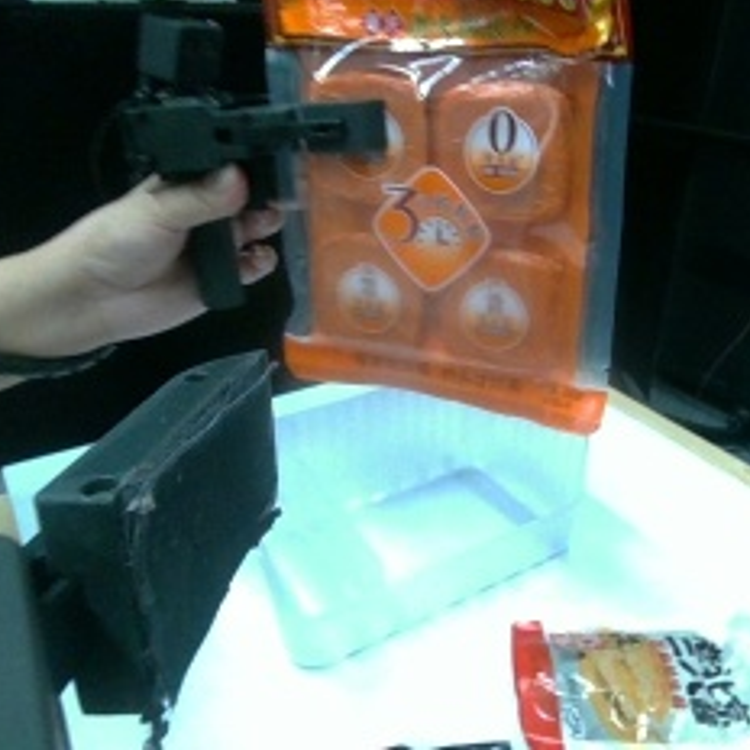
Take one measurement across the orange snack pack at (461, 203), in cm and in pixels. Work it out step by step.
Real span ≈ 16.1 cm
Opposite edges: (302, 203), (619, 203)
Span in pixels = 619 − 302 = 317 px
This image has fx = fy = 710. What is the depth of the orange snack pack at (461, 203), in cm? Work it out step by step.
Distance from the camera = focal length × real span / span in pixels = 710 × 16.1 / 317 = 36.1 cm
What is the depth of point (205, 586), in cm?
7.7
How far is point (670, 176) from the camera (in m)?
1.65
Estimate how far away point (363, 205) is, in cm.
35.4
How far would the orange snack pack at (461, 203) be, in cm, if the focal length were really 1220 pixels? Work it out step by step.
Distance from the camera = focal length × real span / span in pixels = 1220 × 16.1 / 317 = 62.0 cm
